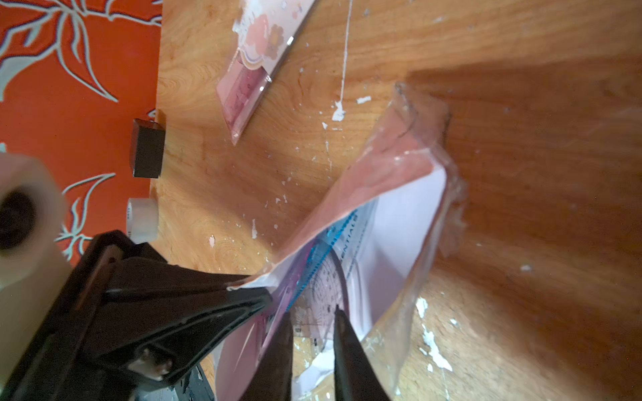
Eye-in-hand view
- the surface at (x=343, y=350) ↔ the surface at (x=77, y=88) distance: 69.2cm
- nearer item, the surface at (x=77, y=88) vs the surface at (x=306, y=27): The surface at (x=306, y=27)
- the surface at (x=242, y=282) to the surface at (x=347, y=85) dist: 13.7cm
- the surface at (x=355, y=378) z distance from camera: 6.2cm
